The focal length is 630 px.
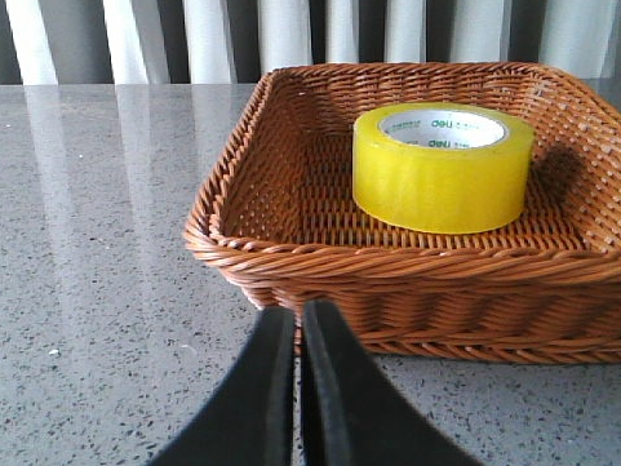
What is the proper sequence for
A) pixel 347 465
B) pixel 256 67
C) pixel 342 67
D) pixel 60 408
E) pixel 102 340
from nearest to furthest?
pixel 347 465 → pixel 60 408 → pixel 102 340 → pixel 342 67 → pixel 256 67

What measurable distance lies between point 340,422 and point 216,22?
0.723 metres

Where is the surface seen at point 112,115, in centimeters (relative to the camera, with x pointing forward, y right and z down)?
(64.8, -20.4, -12.1)

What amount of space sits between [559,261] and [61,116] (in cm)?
55.9

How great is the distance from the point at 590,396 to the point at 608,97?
500 millimetres

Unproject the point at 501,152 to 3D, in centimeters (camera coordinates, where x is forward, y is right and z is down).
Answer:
(36.6, 11.1, -4.7)

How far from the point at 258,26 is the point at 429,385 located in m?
0.594

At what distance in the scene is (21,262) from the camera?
15.28 inches

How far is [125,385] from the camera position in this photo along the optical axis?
289 millimetres

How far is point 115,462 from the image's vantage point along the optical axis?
251mm

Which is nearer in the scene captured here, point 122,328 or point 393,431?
point 393,431

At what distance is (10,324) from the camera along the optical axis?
1.093ft

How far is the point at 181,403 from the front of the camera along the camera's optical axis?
278mm

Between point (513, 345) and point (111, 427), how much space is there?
174 mm

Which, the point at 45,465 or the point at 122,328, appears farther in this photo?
the point at 122,328

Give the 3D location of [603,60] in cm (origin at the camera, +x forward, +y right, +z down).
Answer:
(73.6, 34.5, -20.4)

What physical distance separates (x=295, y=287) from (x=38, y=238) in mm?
234

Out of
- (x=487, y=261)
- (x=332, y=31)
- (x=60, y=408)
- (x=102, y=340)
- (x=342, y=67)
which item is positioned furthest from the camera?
(x=332, y=31)

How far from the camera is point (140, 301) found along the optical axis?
0.347 m

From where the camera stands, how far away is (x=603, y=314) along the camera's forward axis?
264 millimetres

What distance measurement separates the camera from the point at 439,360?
29.7 cm

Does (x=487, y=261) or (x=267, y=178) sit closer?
(x=487, y=261)

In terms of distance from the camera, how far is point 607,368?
288mm
